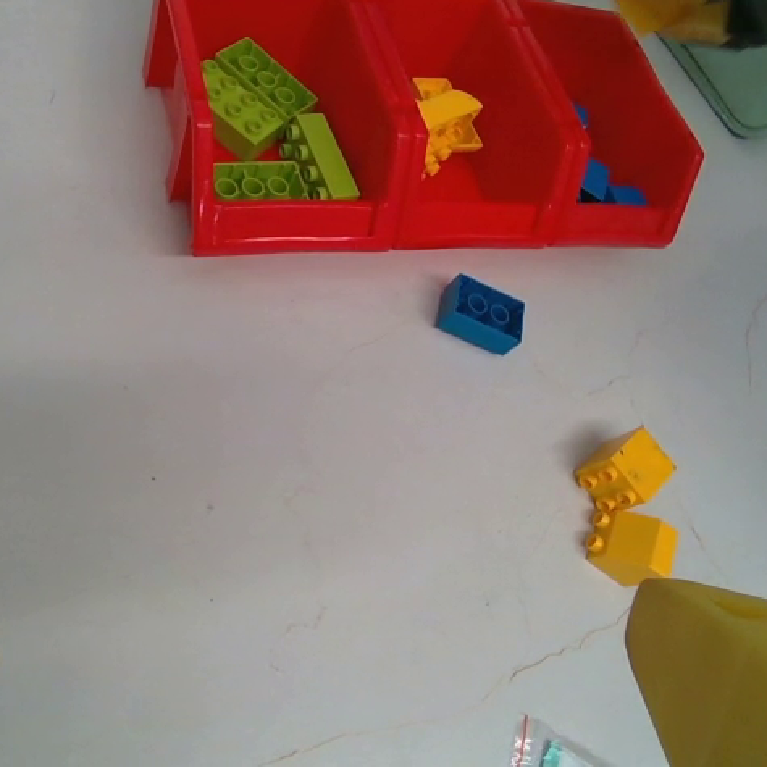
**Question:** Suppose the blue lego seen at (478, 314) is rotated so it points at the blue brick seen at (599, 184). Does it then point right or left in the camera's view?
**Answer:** Right

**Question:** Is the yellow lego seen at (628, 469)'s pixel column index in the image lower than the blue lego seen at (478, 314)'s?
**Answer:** No

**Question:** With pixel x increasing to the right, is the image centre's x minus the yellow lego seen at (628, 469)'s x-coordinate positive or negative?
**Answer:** Negative

